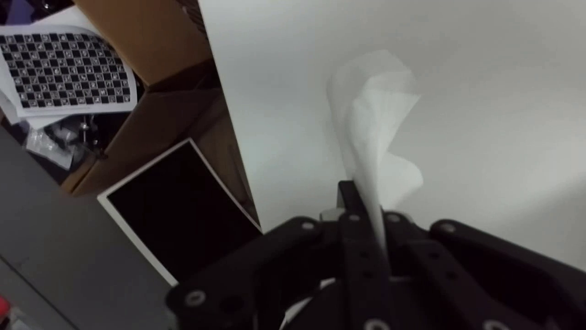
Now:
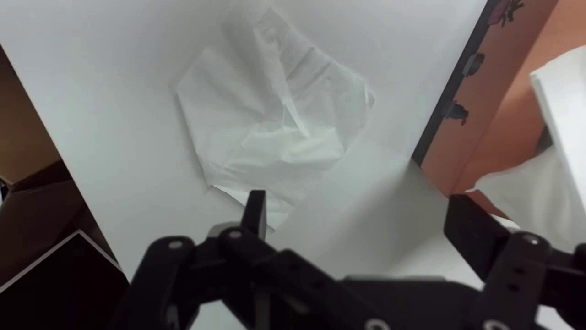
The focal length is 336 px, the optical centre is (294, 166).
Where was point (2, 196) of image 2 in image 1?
[138, 95]
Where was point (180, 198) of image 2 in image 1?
[331, 134]
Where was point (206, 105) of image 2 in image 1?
[395, 27]
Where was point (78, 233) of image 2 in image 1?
[188, 140]
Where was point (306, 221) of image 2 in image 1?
[476, 191]
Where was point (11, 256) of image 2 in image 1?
[138, 150]
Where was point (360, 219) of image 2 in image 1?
[552, 204]
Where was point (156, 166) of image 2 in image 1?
[314, 94]
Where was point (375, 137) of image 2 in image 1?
out of view
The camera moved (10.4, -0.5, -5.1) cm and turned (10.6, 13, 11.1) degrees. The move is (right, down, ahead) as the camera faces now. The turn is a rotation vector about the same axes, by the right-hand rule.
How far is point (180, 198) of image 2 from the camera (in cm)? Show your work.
Same point in image 1: (331, 134)
Lens distortion: small
Without the rotation = (331, 134) rotated by (-10.6, -13, -11.1) degrees = (254, 197)
Disparity in x = 254 - 180 = 74 px
Pixels from centre = 254 - 294 = -40 px
Depth = (focal length * move right - pixels from centre * move ahead) / disparity = (336 * 10.4 - (-40) * (-5.1)) / 74 = (3494.4 - 204) / 74 = 3290.4 / 74 = 44.5 cm
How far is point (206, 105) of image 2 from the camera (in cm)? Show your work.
Same point in image 1: (395, 27)
Lens distortion: small
Without the rotation = (395, 27) rotated by (-10.6, -13, -11.1) degrees = (293, 90)
Disparity in x = 293 - 206 = 87 px
Pixels from centre = 293 - 294 = -1 px
Depth = (focal length * move right - pixels from centre * move ahead) / disparity = (336 * 10.4 - (-1) * (-5.1)) / 87 = (3494.4 - 5.1) / 87 = 3489.3 / 87 = 40.1 cm
